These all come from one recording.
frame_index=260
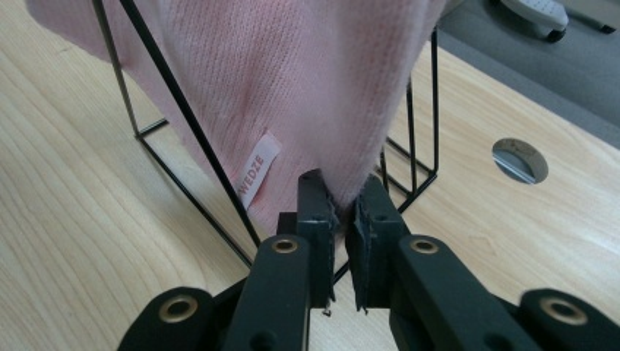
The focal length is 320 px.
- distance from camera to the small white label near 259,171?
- 15.3cm
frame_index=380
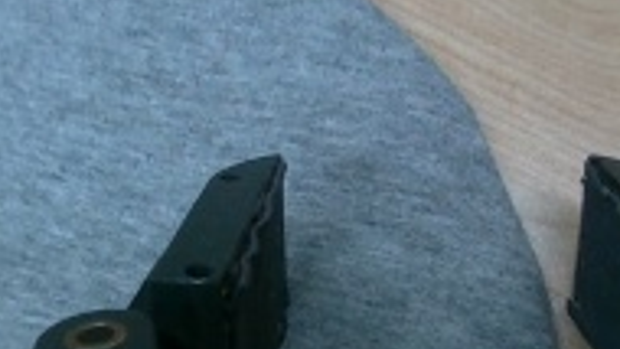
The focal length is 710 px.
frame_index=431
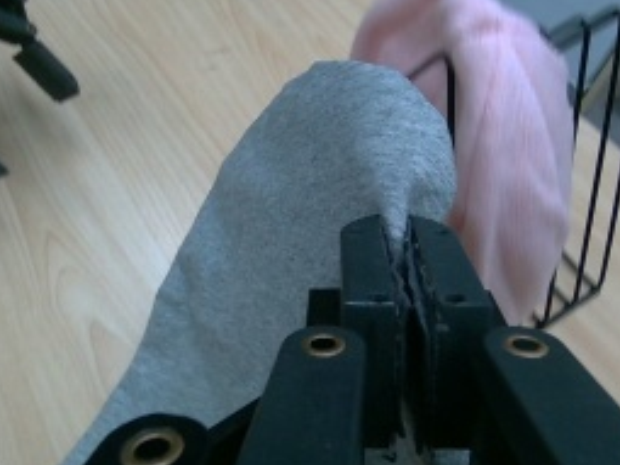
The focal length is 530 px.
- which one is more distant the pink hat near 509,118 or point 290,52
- point 290,52
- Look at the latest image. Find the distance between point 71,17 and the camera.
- 48.0cm
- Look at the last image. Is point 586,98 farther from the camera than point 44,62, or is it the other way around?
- point 586,98
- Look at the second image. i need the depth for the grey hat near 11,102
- 13.1cm
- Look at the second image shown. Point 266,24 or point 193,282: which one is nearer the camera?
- point 193,282
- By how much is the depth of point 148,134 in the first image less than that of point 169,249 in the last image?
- 9.2cm
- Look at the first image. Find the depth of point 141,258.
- 20.8cm
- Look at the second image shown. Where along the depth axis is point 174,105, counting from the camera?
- 12.6cm
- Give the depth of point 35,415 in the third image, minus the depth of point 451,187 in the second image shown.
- 17.3cm
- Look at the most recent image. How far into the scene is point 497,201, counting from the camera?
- 19.0cm
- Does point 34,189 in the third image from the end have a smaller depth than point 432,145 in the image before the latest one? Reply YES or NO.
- NO
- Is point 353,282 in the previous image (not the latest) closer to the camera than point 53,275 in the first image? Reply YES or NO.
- YES
